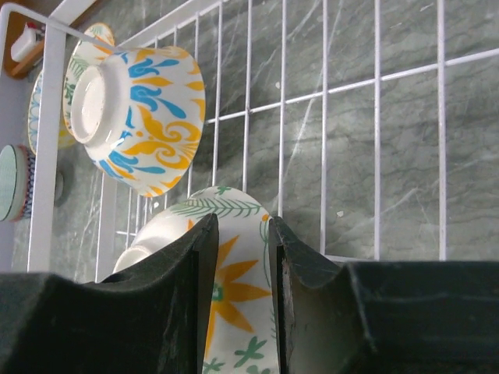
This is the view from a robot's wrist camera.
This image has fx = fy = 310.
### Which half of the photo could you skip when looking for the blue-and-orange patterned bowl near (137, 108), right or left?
Right.

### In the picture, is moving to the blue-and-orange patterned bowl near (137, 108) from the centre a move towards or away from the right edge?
Away from.

